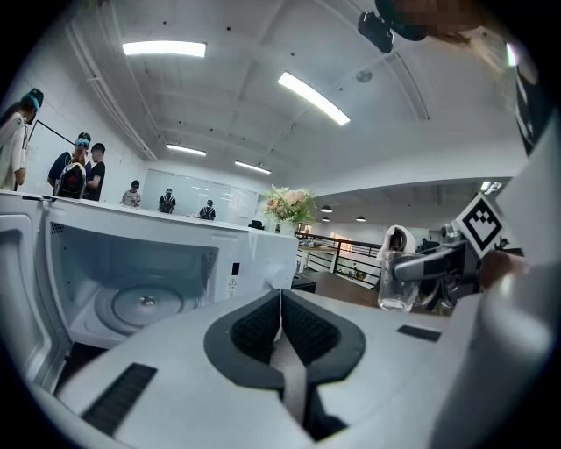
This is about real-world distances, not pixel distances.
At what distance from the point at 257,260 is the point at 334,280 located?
0.820 m

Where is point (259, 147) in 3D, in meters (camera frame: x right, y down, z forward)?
(-0.757, -2.856, 4.500)

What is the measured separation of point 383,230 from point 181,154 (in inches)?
406.86

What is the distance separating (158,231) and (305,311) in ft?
0.654

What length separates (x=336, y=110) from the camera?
152.9cm

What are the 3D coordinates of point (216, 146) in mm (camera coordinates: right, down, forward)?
(-2387, -2923, 4233)

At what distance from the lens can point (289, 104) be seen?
2445mm

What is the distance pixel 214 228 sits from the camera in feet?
0.632

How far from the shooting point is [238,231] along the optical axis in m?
0.217

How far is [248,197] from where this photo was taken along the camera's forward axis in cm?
554.1

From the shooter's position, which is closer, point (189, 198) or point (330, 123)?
point (330, 123)

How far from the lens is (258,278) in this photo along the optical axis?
0.709ft

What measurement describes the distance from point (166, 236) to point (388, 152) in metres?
3.665

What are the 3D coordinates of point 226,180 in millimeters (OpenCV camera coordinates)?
(-2193, -1810, 5054)

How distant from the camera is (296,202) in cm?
39.6

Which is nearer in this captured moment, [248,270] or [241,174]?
[248,270]

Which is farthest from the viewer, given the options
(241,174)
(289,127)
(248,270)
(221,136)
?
(241,174)

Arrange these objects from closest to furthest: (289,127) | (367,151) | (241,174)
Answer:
(367,151), (289,127), (241,174)

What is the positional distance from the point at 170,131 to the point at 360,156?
6017 mm

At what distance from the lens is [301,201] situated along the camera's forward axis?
0.403 metres

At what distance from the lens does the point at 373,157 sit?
2536 millimetres

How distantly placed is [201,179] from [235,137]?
2.058m

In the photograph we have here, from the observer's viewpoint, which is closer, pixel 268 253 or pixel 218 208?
pixel 268 253
